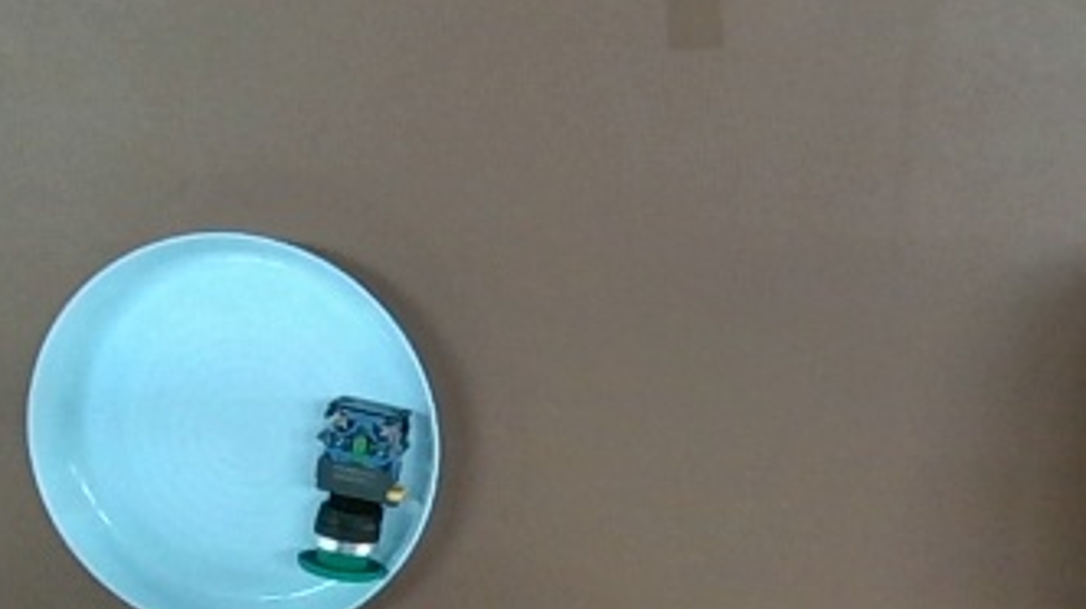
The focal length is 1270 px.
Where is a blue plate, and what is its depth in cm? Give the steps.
Location: (188, 381)
Endpoints: (94, 576), (372, 298)
Size in pixels = √((372 - 94)² + (576 - 298)²) = 393 px
Actual size ≈ 18.4 cm
Depth = focal length · actual size / size in pixels = 1270 · 18.4 / 393 = 59.5 cm
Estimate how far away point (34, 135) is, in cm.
55.4
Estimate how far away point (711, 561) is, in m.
0.591
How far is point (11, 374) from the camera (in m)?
0.578
